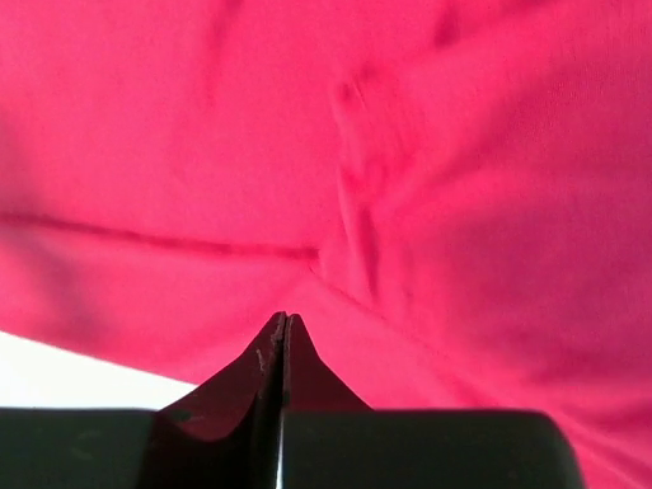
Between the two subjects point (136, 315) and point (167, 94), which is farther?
point (136, 315)

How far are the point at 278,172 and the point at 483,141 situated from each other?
8.2 cm

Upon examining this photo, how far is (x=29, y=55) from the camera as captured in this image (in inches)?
9.44

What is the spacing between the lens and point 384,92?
17.7cm

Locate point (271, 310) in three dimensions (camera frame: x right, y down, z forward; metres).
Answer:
(-0.027, 0.033, 0.245)

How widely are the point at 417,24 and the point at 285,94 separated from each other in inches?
2.18

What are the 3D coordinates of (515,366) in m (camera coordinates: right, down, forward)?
(0.074, 0.048, 0.197)

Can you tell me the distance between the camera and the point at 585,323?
0.180 metres

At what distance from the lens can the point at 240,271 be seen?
24.2 cm

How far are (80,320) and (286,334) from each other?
255mm

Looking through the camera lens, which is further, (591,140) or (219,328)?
(219,328)

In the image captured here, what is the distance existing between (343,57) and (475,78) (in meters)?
0.046

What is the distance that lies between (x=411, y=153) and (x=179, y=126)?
10.4cm

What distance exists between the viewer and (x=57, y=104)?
0.246m

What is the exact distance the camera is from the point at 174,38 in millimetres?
202

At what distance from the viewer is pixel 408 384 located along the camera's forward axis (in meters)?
0.226

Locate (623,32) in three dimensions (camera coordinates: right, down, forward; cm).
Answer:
(8.3, -5.9, 14.3)

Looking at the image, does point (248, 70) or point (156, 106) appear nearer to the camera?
point (248, 70)

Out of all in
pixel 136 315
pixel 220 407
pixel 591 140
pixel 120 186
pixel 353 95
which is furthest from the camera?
pixel 136 315

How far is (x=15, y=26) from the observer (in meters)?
0.235

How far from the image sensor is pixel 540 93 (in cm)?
15.8

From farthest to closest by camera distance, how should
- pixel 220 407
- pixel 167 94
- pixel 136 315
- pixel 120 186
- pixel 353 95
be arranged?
1. pixel 136 315
2. pixel 120 186
3. pixel 167 94
4. pixel 353 95
5. pixel 220 407

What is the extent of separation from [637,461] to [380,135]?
15.8cm
